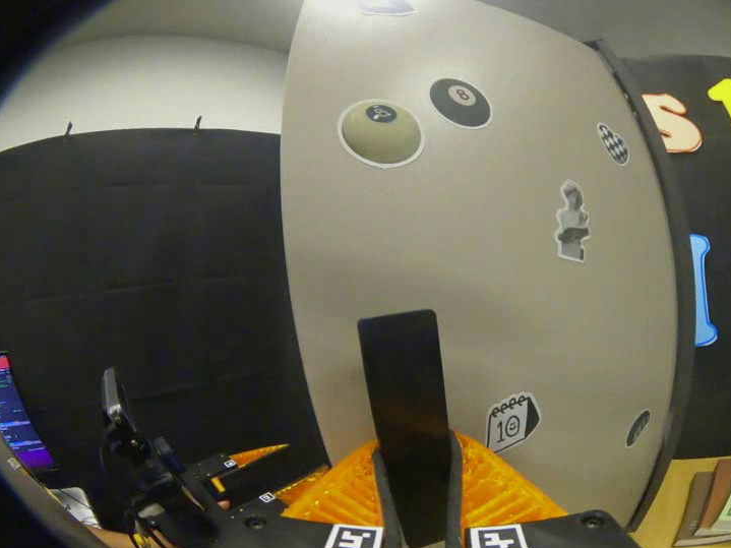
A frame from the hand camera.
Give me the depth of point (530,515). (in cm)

about 6.2 cm

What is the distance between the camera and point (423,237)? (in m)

about 0.153 m

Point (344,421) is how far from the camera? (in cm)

about 13.0 cm

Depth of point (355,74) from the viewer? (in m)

about 0.150 m

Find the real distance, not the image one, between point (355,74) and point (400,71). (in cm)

about 2.9 cm

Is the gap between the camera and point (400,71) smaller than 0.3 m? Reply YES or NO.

YES

